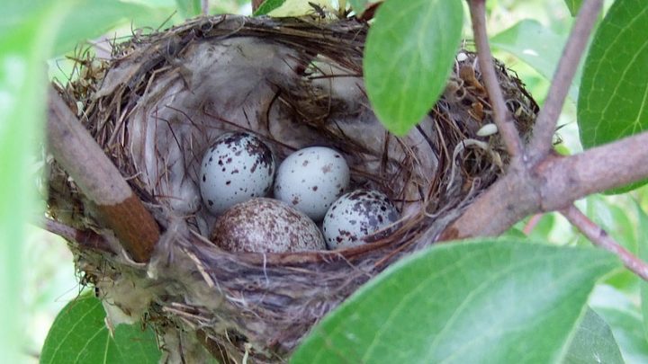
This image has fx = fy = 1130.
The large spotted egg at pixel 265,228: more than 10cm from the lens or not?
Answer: yep
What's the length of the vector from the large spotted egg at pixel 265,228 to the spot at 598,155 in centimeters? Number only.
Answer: 8.4
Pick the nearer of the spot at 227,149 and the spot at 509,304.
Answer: spot at 509,304
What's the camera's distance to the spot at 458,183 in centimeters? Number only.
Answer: 19.2
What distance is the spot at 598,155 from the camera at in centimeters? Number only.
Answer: 14.1
